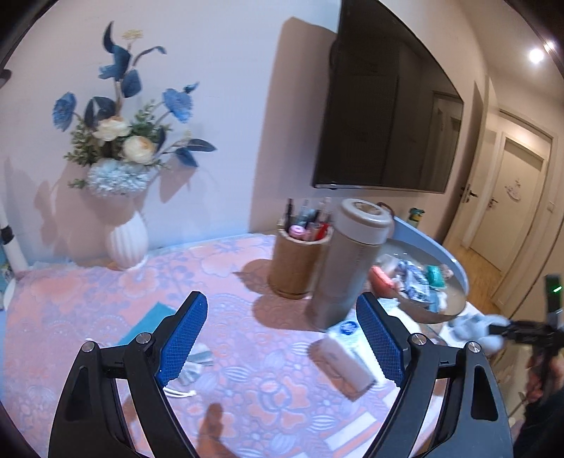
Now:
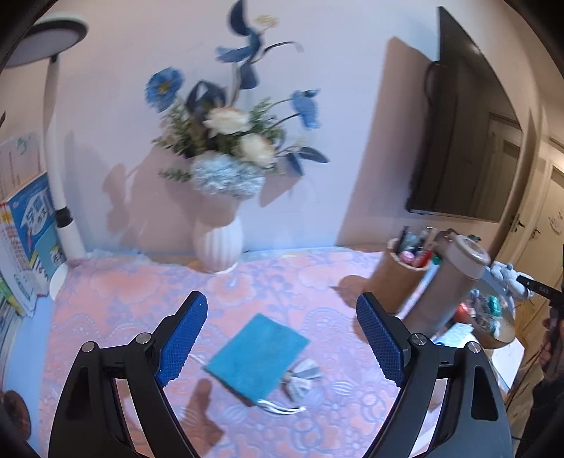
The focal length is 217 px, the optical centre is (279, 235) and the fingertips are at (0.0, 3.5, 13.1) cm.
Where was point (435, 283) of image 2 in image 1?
[330, 255]
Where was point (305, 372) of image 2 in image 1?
[194, 356]
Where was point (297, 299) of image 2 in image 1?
[197, 286]
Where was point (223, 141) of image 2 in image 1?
[115, 147]
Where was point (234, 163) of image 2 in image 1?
[118, 165]
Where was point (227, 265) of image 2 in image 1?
[134, 261]
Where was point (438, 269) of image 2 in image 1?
[330, 240]
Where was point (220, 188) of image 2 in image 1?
[109, 189]
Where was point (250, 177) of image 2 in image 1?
[132, 175]
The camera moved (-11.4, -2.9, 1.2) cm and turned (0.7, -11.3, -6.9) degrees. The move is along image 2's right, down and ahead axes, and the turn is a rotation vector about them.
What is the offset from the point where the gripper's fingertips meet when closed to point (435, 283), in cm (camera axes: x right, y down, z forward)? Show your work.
In image 1: (330, 255)
Lens distortion: too large to triangulate
Depth ≈ 24.8 cm
Right of the camera ≈ 22.7 cm
Down from the camera ≈ 7.0 cm
From the fingertips = (right, down, depth) − fingertips = (22.7, 7.0, 24.8) − (0.0, 3.5, 13.1) = (22.7, 3.5, 11.7) cm
Between the fingers? no
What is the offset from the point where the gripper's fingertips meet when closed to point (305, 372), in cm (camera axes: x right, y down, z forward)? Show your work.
In image 1: (194, 356)
Lens distortion: too large to triangulate
Depth ≈ 23.8 cm
Right of the camera ≈ 3.4 cm
Down from the camera ≈ 17.8 cm
From the fingertips = (right, down, depth) − fingertips = (3.4, 17.8, 23.8) − (0.0, 3.5, 13.1) = (3.4, 14.3, 10.7) cm
Between the fingers? no
